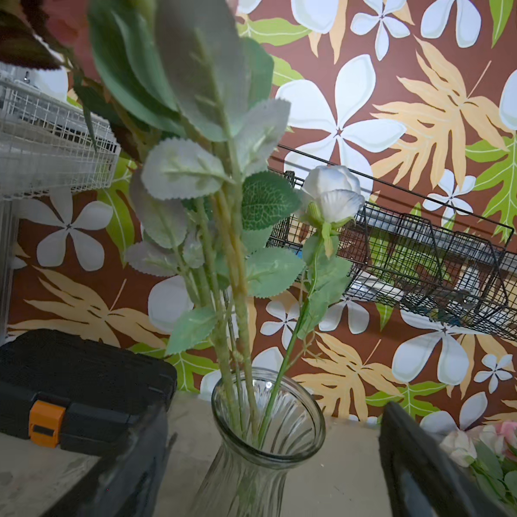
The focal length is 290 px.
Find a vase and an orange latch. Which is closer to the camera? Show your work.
Vase: at (240, 490), depth ≈ 22.1 cm
Orange latch: at (45, 413), depth ≈ 35.4 cm
Compare the depths: 22.1 < 35.4
Answer: vase
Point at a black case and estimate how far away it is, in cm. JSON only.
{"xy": [85, 375], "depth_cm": 40.7}
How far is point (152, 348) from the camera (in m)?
0.538
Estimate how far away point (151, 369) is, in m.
0.461
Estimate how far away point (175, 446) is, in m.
0.425
